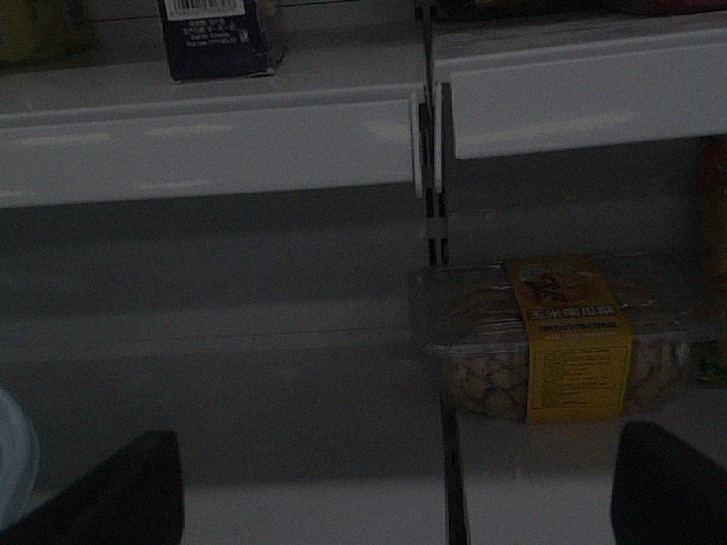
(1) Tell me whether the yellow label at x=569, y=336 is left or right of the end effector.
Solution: right
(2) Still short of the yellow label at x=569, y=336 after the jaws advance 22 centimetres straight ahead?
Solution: yes
